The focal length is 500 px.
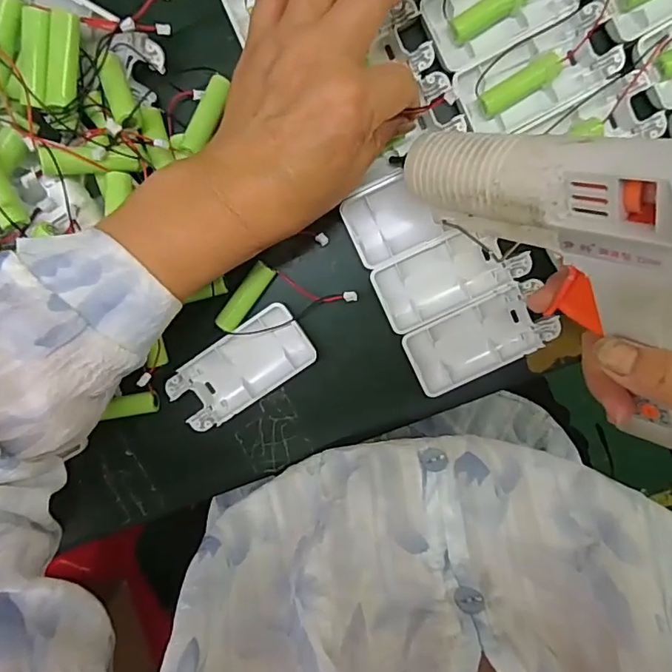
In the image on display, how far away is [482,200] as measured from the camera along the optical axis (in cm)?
24.1

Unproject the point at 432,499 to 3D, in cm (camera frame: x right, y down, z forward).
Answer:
(4.8, 8.2, 25.1)

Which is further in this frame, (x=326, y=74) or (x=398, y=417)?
(x=398, y=417)

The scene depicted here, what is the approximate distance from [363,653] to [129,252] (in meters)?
0.20

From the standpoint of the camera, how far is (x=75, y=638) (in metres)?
0.21

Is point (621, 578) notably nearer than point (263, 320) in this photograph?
Yes

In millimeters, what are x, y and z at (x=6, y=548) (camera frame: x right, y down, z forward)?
(-130, 84, 198)

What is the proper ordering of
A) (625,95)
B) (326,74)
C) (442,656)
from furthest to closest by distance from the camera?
(625,95)
(326,74)
(442,656)

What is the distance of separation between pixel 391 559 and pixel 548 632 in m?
0.07

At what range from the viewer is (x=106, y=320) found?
0.23 meters

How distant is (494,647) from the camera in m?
0.20

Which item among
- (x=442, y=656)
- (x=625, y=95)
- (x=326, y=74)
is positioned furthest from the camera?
(x=625, y=95)

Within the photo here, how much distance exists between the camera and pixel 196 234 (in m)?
0.23

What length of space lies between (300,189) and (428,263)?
0.382ft

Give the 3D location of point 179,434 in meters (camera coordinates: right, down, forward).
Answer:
(-0.111, 0.069, 0.356)

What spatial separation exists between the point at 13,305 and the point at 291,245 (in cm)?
16.0

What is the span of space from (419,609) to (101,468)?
23.8 centimetres

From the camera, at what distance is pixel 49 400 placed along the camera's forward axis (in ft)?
0.71

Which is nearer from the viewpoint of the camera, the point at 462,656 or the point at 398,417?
the point at 462,656

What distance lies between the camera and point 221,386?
0.34 metres

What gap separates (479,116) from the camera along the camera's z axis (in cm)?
30.5

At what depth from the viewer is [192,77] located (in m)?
0.31

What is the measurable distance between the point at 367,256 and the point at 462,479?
0.476ft
